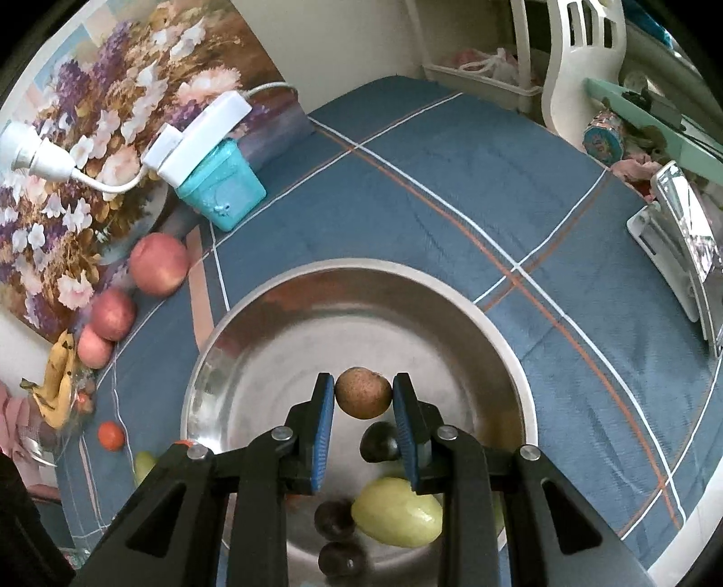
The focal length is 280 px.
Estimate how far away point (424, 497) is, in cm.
11.0
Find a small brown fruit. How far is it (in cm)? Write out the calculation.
Position in the image: (363, 392)
Edge pixels: (354, 418), (370, 370)
Span in pixels = √((370 - 354)² + (418 - 370)²) = 51 px
True span ≈ 2.3 cm
Distance = focal length · true span / span in pixels = 280 · 2.3 / 51 = 12.6 cm
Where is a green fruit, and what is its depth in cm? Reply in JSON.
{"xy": [396, 513], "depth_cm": 10.5}
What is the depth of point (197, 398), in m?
0.174
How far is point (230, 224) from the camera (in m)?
0.273
